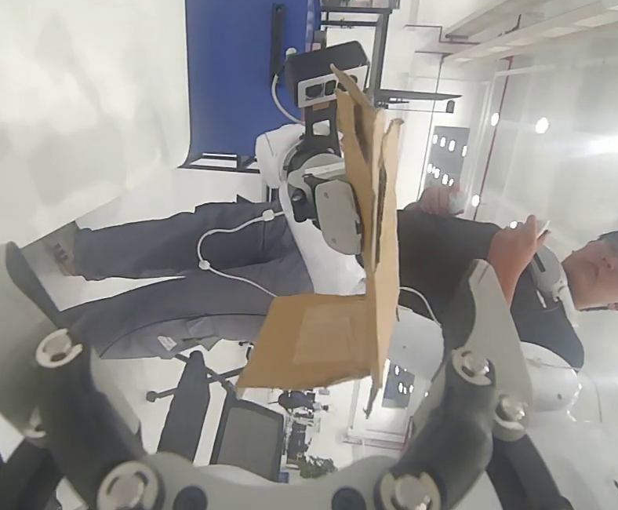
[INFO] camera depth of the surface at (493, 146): 743.4 centimeters
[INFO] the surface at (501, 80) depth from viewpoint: 726.4 centimeters
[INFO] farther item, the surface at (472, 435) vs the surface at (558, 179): The surface at (558, 179)
